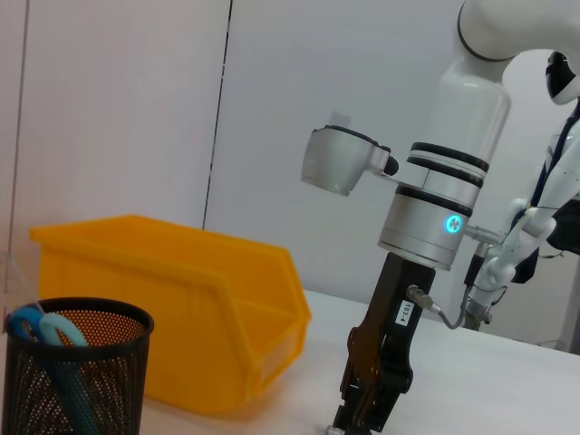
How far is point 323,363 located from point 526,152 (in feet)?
7.163

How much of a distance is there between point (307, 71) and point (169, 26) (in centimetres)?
22.3

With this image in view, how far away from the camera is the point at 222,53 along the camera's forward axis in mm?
871

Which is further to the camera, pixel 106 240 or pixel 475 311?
pixel 475 311

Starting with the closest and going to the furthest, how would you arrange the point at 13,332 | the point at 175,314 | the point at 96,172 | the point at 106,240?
the point at 13,332 → the point at 175,314 → the point at 106,240 → the point at 96,172

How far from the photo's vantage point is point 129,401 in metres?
0.323

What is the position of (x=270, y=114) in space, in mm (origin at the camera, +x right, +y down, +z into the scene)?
(-22, -165, 863)

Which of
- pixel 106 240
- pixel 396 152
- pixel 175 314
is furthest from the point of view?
pixel 396 152

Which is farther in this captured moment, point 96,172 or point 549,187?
point 549,187

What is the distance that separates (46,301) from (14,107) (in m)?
0.228

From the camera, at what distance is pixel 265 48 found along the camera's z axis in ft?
2.803

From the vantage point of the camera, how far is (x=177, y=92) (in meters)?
0.758

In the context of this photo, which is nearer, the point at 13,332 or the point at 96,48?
the point at 13,332

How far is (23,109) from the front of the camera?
50.9 cm

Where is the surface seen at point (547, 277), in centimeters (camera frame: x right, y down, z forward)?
(121.4, 26.7, 256.9)

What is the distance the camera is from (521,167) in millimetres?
2469

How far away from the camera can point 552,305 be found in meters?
2.581

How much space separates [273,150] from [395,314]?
0.505 metres

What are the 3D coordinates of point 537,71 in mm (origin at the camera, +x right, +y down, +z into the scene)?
(1092, -642, 2402)

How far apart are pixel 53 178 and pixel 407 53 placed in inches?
19.92

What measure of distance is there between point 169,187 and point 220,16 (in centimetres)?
27.6

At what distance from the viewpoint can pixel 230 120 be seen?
885 mm

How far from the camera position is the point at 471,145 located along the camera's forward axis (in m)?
0.404
